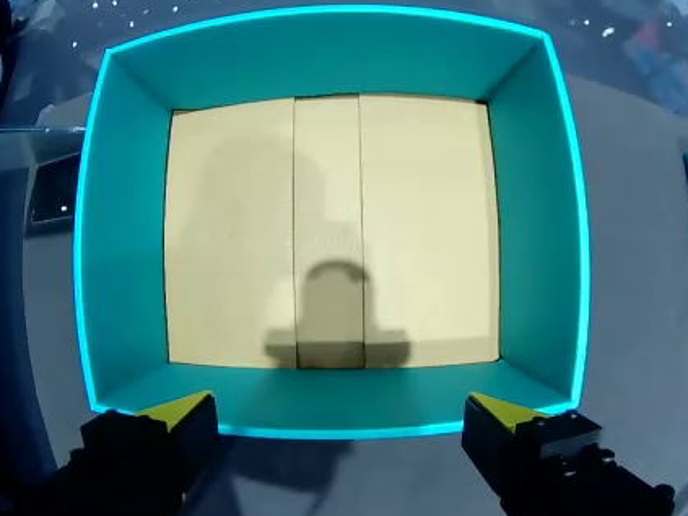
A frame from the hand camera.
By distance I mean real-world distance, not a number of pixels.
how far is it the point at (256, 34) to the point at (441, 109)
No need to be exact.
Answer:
207mm
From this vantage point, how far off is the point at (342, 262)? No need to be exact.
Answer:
334mm
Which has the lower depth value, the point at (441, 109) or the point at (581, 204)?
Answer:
the point at (581, 204)
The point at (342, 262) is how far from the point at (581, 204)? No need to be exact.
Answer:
220mm
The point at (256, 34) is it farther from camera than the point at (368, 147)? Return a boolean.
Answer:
false
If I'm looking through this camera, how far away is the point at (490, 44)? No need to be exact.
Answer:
231mm
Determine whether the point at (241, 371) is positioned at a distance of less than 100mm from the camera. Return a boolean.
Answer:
false
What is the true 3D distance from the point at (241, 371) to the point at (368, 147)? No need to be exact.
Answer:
256mm
